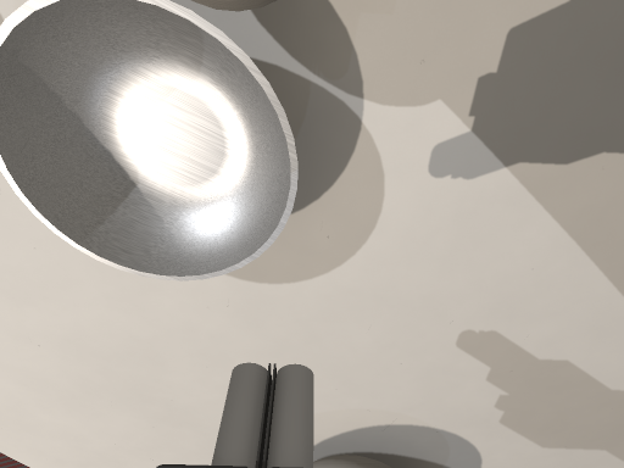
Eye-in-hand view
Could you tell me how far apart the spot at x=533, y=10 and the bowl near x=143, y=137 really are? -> ~179 millimeters.
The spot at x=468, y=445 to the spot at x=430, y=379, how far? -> ~119 millimeters.
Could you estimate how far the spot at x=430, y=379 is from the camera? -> ~289 millimeters.
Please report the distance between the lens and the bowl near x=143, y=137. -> ~176 millimeters.
